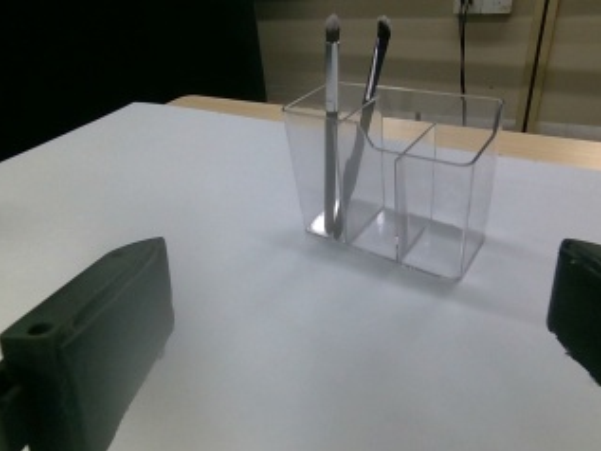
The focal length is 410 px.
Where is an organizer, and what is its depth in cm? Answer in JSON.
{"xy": [395, 156], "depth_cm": 23.4}
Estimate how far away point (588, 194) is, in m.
0.321
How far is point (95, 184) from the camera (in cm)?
43.6
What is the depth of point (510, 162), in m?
0.374
